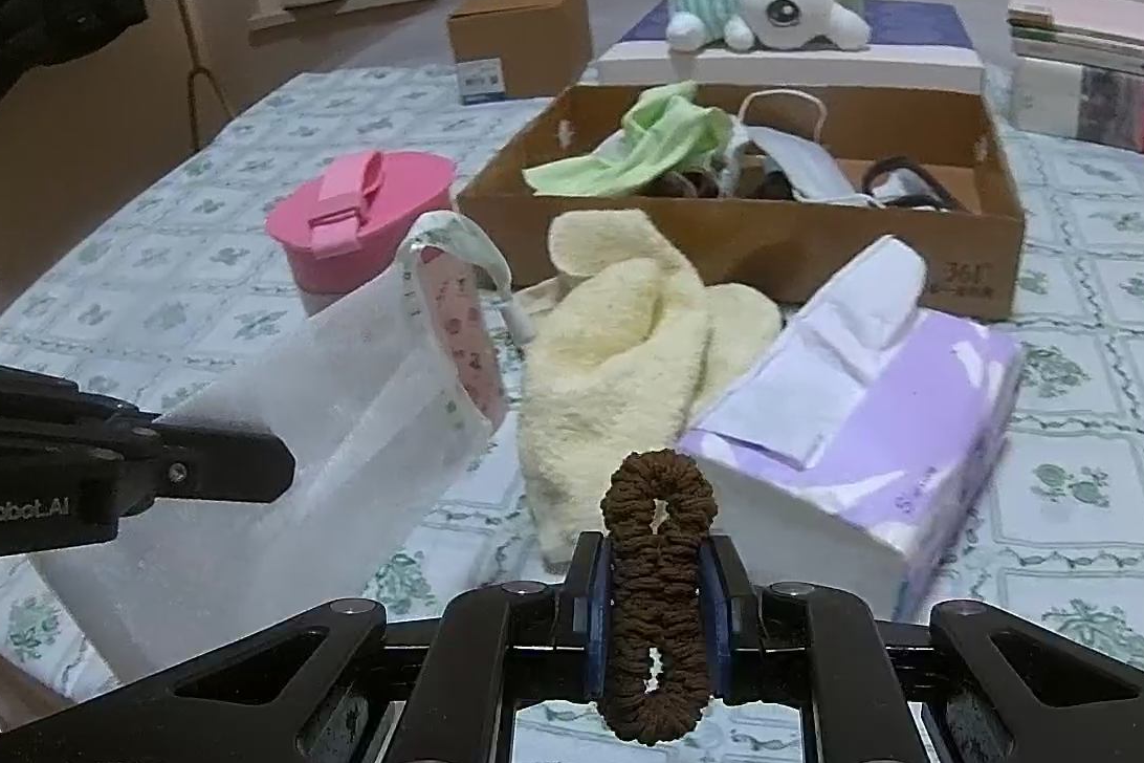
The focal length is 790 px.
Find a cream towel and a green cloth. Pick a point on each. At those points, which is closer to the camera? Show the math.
Cream towel: pixel (630, 348), depth ≈ 37.0 cm
Green cloth: pixel (669, 131), depth ≈ 50.3 cm
Depths: 37.0 < 50.3
Closer to the camera: cream towel
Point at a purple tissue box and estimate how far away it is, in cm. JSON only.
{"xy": [874, 514], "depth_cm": 24.5}
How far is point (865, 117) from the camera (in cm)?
57.1
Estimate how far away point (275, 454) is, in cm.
19.6
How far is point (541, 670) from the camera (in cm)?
8.7
